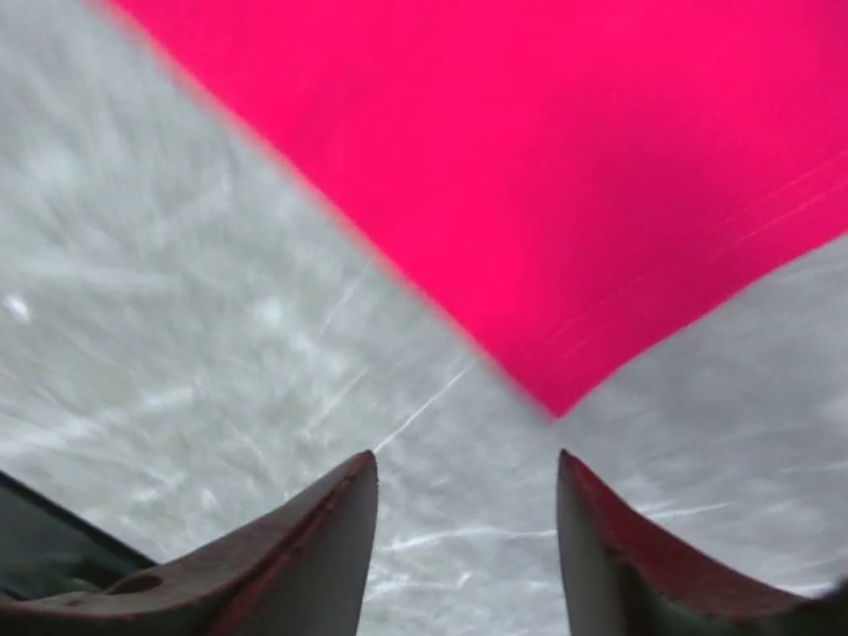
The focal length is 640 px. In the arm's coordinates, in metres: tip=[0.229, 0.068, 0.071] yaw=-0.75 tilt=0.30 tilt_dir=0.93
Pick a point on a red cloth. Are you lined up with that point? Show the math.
Red cloth: pixel (580, 170)
Going straight down, the gripper lands at: (478, 345)
Error right in the picture ≈ 0.027 m
Error up in the picture ≈ 0.053 m
Picture right, in the arm's axes = (cos(yaw), sin(yaw)) = (cos(-0.75), sin(-0.75)) = (0.732, -0.682)
Picture up, in the arm's axes = (-sin(yaw), cos(yaw)) = (0.682, 0.732)
Move = error right × picture right + error up × picture up = 0.027 × (0.732, -0.682) + 0.053 × (0.682, 0.732) = (0.056, 0.020) m
Goal = tip + move = (0.229, 0.068) + (0.056, 0.020) = (0.285, 0.088) m
Distance to move = √(0.056² + 0.020²) = 0.059 m
Lined up (within 0.02 m)? 0.059 ≥ 0.02, so no
